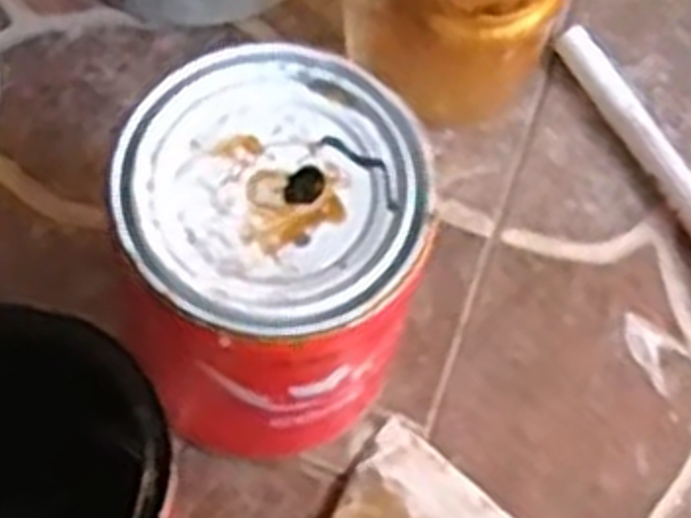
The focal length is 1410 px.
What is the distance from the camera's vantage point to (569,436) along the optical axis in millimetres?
566

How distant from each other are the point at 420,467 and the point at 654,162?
16.5 centimetres

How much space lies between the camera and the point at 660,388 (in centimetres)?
57.6

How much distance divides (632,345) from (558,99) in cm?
12.0

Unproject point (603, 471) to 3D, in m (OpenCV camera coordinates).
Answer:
(0.101, 0.084, 0.561)

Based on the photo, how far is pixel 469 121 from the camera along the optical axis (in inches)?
24.43

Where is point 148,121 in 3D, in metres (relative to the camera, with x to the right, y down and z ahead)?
(-0.064, -0.045, 0.461)

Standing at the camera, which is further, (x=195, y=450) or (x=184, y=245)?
(x=195, y=450)

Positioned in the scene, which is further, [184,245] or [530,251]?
[530,251]

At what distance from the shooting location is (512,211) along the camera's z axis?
1.983 ft

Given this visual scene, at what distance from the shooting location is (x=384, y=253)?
17.77 inches

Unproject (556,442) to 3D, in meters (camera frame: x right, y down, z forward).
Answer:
(0.083, 0.073, 0.564)

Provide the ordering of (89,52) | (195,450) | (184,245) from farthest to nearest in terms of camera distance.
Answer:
(89,52), (195,450), (184,245)

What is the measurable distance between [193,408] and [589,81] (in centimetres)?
22.6

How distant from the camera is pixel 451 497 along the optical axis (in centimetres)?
54.9

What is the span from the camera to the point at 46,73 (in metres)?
0.617

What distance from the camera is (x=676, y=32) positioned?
65.4 cm

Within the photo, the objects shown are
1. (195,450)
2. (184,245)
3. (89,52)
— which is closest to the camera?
(184,245)

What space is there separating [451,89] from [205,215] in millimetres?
165

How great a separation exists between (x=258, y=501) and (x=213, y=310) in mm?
132

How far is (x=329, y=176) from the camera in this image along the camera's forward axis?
46.7cm

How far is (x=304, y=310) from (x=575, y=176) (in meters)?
0.213

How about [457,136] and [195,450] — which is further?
[457,136]
